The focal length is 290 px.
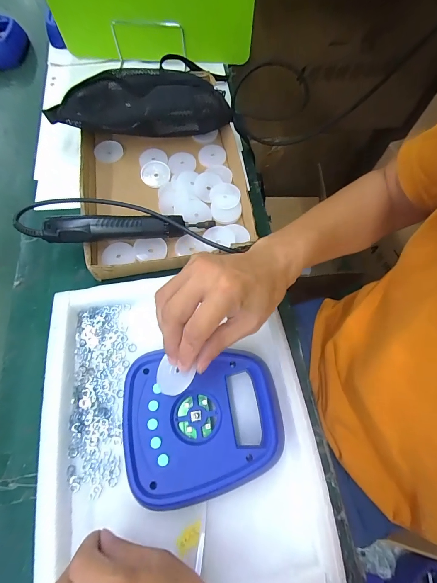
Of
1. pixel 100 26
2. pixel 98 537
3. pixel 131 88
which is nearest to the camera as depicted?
pixel 98 537

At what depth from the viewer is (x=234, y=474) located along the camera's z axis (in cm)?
29.3

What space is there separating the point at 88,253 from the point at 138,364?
197 mm

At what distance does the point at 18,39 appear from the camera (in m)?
0.649

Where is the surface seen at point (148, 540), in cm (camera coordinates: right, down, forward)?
(-7.2, 25.6, 29.7)

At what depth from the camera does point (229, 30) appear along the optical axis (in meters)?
0.698

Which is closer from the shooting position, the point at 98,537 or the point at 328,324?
the point at 98,537

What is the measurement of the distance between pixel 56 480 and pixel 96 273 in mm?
253

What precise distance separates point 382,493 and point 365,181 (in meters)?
0.455

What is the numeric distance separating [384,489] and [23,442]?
19.76 inches

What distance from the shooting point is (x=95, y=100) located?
48.9cm

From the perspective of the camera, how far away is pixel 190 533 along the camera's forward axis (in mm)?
303

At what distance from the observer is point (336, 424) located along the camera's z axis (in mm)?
461

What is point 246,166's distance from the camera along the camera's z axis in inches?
21.36

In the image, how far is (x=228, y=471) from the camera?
29.4cm

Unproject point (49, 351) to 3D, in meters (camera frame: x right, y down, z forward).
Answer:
(-0.216, 0.076, 0.368)

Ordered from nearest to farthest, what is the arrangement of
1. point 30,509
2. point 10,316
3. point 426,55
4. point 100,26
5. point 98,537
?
point 98,537
point 30,509
point 10,316
point 100,26
point 426,55

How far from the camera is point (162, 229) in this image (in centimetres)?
44.1

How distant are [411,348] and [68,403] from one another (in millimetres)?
399

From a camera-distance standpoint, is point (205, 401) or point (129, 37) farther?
point (129, 37)

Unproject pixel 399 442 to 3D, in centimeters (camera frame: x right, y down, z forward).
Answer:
(23.9, 20.0, 38.1)

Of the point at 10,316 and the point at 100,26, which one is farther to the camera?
the point at 100,26

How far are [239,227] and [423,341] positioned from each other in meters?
0.288
